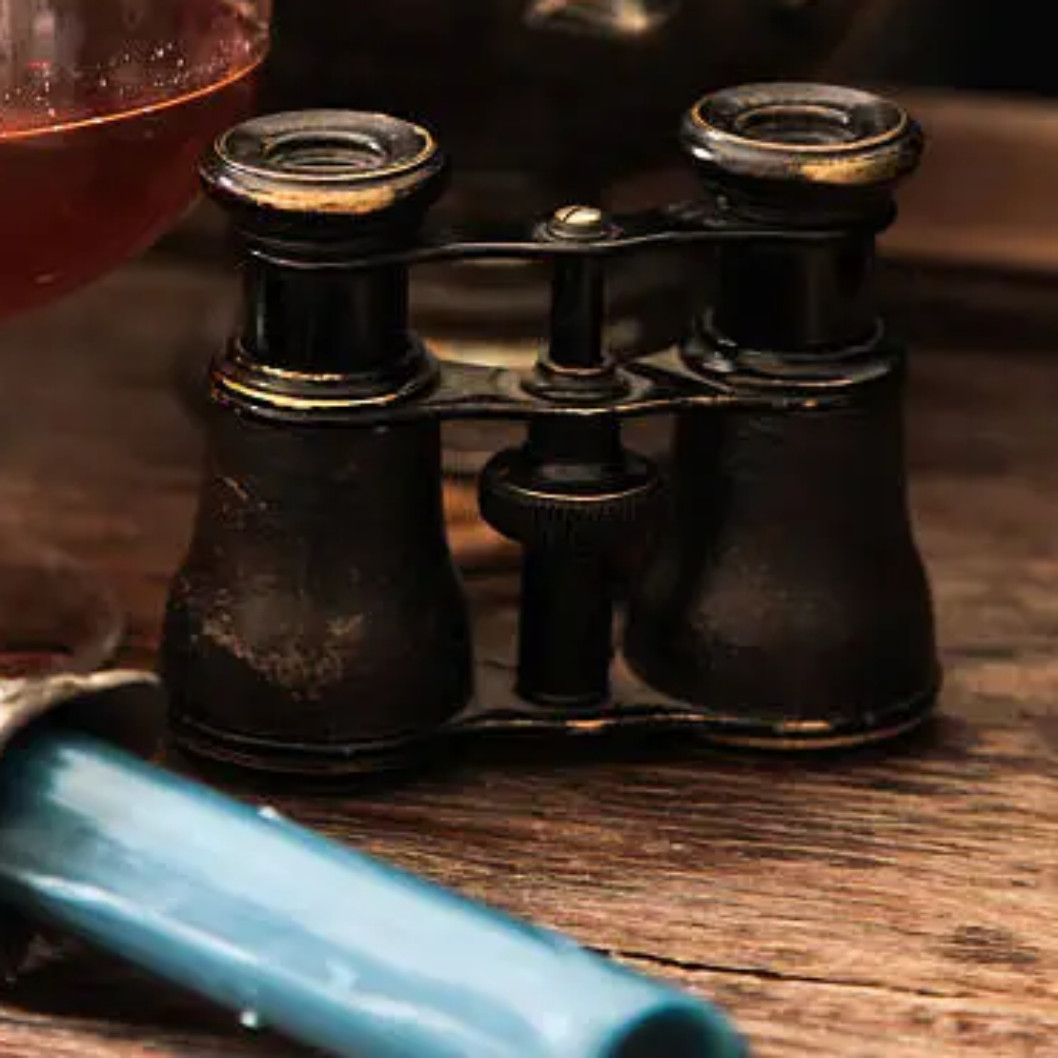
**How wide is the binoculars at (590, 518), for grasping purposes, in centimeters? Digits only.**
11.0

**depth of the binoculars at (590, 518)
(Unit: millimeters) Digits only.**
714

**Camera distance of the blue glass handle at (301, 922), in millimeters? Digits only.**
637

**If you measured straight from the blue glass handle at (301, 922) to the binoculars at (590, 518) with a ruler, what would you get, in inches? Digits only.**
3.9

